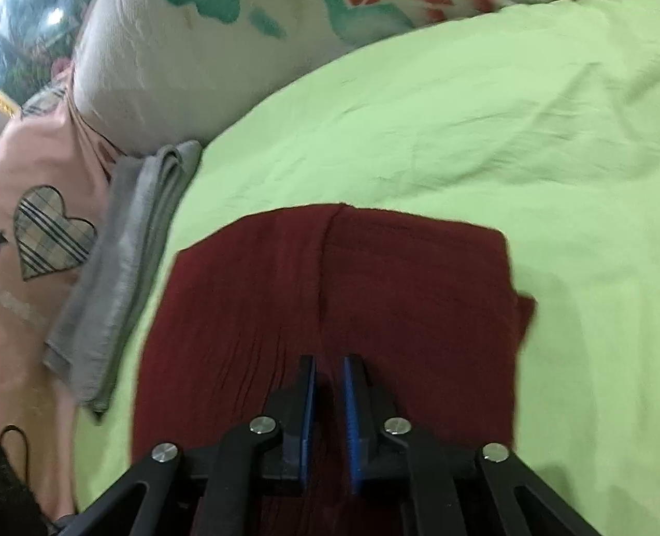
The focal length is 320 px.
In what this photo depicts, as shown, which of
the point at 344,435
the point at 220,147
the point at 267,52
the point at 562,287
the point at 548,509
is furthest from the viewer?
the point at 220,147

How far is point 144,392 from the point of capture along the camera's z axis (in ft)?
0.464

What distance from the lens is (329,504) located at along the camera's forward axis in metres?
0.083

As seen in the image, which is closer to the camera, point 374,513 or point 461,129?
point 374,513

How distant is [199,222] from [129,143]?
0.351 meters

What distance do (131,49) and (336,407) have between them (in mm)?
527

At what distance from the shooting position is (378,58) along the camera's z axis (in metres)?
0.265

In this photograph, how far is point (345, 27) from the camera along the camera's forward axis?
0.279 meters

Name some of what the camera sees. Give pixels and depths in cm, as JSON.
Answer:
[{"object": "red garment", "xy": [384, 293], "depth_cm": 12.3}, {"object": "folded grey garment", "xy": [125, 273], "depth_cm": 41.5}]

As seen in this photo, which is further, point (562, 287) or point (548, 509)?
point (562, 287)

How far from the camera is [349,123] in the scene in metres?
0.255

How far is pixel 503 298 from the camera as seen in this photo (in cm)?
10.5

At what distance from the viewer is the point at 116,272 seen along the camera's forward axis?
1.458 feet

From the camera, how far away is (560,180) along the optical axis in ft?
0.454

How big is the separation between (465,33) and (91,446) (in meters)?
0.726

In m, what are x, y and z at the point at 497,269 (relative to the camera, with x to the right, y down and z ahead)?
(0.065, 0.000, 0.112)

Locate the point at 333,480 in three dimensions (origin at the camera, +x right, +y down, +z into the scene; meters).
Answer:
(0.001, 0.070, 0.089)

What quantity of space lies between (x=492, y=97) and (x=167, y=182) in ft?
1.488
